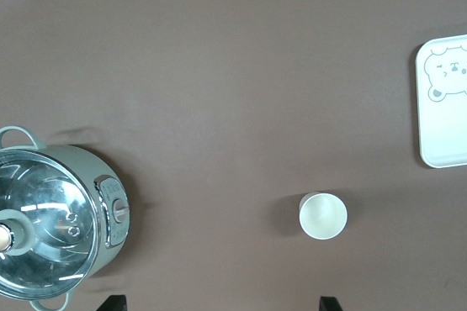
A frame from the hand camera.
To grasp the cup, the gripper must open about seventy-eight millimetres.
The distance between the lens and the bear-printed tray is five hundred sixty-three millimetres.
The z-distance from the camera to the cup is five hundred forty millimetres.
A straight line from the bear-printed tray at (462, 70) to the cup at (321, 212) would be three hundred fifty-three millimetres long.
